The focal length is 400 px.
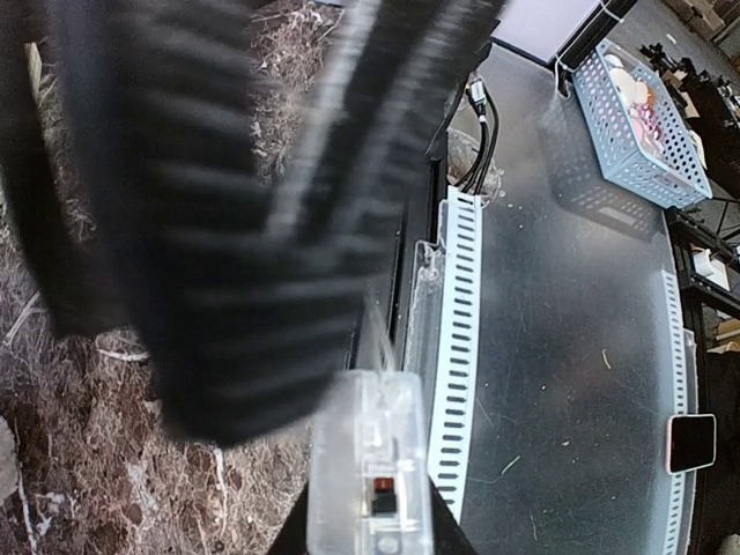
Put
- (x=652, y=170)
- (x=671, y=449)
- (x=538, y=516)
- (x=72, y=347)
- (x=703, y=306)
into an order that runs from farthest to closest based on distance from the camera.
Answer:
(x=703, y=306)
(x=652, y=170)
(x=671, y=449)
(x=538, y=516)
(x=72, y=347)

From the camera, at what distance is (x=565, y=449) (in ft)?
1.076

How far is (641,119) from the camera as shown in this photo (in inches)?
19.21

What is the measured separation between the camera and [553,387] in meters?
0.345

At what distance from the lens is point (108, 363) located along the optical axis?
0.829 ft

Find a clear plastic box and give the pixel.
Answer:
(370, 464)

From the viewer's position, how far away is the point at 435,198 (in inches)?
14.98

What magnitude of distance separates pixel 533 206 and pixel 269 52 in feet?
1.134

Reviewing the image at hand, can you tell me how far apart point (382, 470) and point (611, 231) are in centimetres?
51.9

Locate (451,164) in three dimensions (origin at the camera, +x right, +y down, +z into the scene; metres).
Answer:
(0.097, -0.121, 0.403)

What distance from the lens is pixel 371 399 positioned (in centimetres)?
6.2

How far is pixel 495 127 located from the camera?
43.3 cm

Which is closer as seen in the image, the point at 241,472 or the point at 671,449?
the point at 241,472

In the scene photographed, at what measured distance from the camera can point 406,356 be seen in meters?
0.318

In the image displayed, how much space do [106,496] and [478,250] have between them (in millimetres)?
386

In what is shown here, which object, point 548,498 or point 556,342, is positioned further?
point 556,342

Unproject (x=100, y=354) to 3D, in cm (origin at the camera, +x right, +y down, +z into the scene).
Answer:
(-19.7, 5.7, 25.3)

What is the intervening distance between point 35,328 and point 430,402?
330mm
